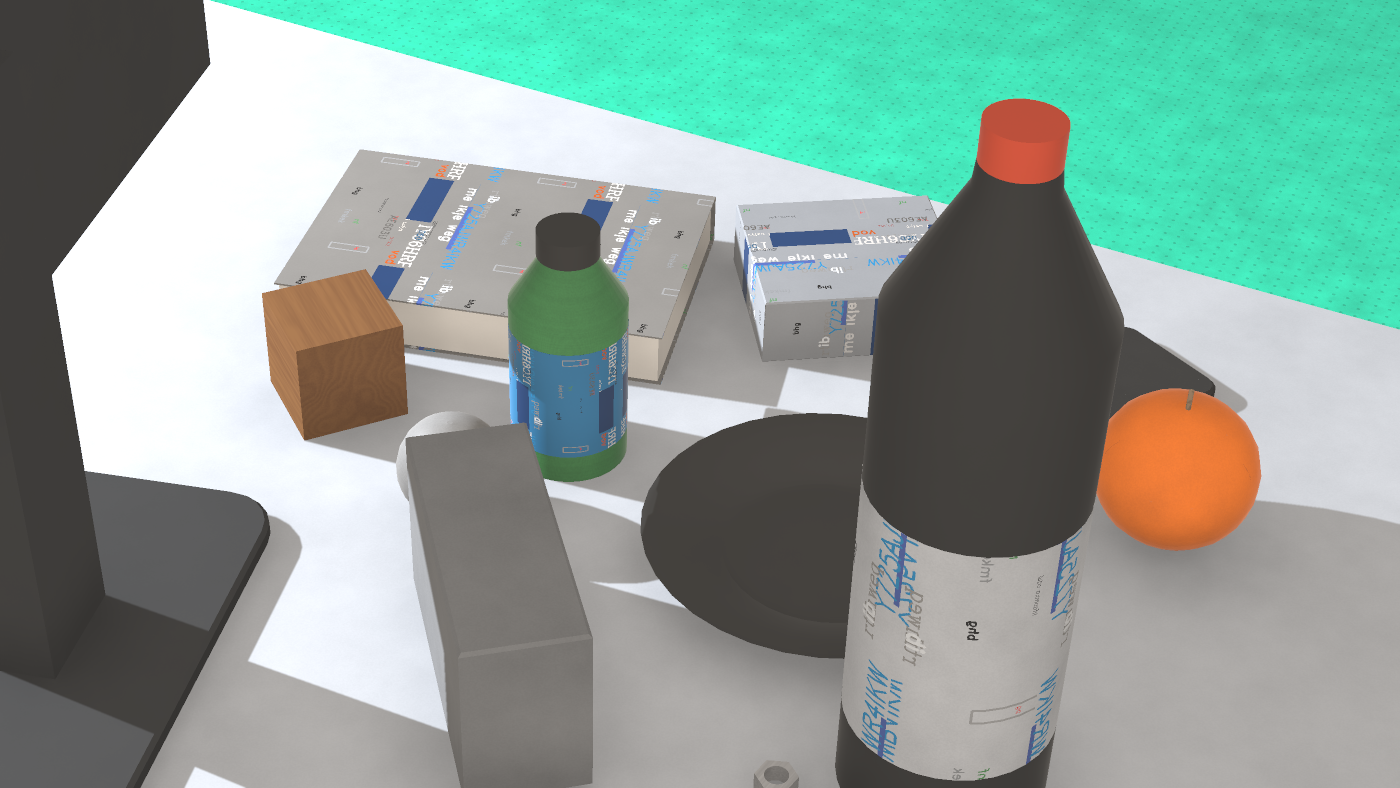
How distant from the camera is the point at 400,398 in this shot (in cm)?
112.9

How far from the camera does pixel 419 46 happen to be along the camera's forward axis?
3.429 meters

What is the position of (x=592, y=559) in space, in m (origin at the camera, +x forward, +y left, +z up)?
(1.052, 0.050, -0.077)

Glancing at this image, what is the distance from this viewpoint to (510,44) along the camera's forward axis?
135.55 inches

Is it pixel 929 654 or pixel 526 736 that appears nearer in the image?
pixel 929 654

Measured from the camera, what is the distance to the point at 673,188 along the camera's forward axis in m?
1.317

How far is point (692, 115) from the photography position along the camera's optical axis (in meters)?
3.287

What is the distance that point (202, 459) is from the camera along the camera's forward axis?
3.618 feet

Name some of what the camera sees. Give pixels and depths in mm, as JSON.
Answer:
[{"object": "book", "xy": [484, 240], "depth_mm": 1213}, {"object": "box", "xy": [822, 270], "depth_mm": 1185}]

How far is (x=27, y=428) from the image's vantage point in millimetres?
903

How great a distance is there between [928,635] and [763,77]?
8.511 ft

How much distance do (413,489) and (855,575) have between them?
8.30 inches

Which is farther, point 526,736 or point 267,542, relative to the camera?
point 267,542

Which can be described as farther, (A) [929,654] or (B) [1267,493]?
(B) [1267,493]

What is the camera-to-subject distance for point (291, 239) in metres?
1.262

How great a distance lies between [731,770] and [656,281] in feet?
1.062

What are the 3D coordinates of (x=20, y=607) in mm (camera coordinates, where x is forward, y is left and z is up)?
(942, 282, -88)

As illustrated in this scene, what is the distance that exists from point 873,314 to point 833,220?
0.249ft
